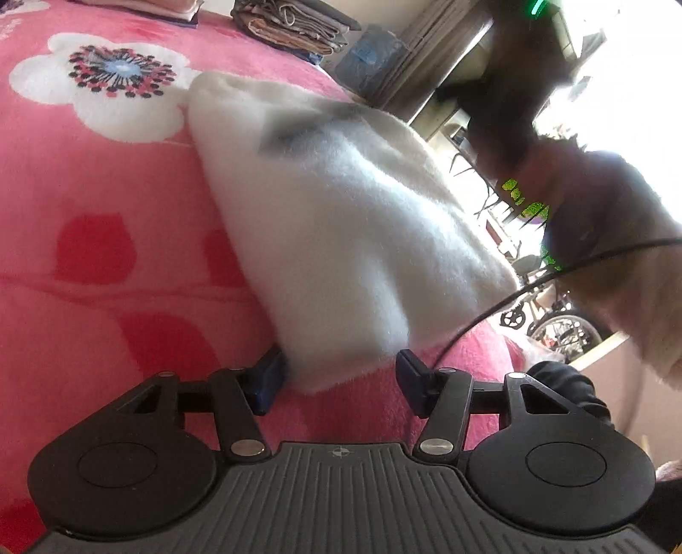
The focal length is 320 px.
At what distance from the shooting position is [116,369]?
0.343 ft

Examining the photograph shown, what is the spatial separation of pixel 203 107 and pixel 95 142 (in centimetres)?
9.0

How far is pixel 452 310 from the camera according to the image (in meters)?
0.171

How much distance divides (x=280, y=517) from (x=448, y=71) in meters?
1.764

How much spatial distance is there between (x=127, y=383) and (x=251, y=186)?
0.118m

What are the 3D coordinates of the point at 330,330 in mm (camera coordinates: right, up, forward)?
(-6, -21, 141)

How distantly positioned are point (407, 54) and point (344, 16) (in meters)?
1.054

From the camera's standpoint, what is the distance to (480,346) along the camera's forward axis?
30.0 centimetres

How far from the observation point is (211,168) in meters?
0.188

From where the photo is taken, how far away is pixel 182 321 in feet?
0.459

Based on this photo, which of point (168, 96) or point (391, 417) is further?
point (168, 96)

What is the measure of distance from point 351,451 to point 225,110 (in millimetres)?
236

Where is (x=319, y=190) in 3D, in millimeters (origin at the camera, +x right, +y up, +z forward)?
(-13, 49, 167)

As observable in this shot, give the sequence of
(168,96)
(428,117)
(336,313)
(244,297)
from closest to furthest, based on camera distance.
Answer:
1. (336,313)
2. (244,297)
3. (168,96)
4. (428,117)

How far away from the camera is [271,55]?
0.493 metres

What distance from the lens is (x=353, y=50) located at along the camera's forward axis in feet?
4.452

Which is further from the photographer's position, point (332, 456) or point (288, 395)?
point (288, 395)

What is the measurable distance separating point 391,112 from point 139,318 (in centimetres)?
173.0

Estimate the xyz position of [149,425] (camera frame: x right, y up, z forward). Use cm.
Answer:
(-4.7, -3.5, 6.2)

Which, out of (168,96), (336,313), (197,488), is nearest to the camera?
(197,488)

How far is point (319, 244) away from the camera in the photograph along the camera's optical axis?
0.502 feet

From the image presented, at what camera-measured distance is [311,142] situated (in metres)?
0.196

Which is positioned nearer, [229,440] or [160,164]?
[229,440]
